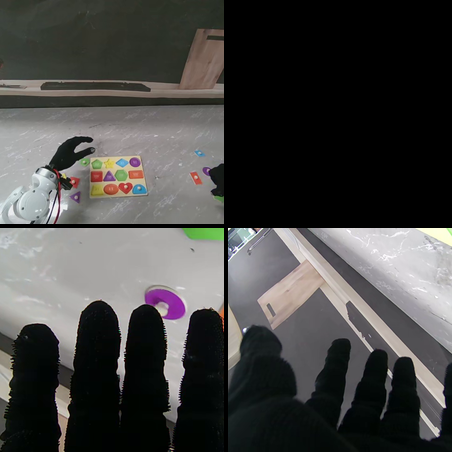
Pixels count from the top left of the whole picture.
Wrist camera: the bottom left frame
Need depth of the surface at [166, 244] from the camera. Around 159 mm.
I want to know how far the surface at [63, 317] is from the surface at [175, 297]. Around 213 mm.
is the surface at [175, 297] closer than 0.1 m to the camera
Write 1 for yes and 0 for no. 0
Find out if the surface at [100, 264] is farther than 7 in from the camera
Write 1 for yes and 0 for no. 1
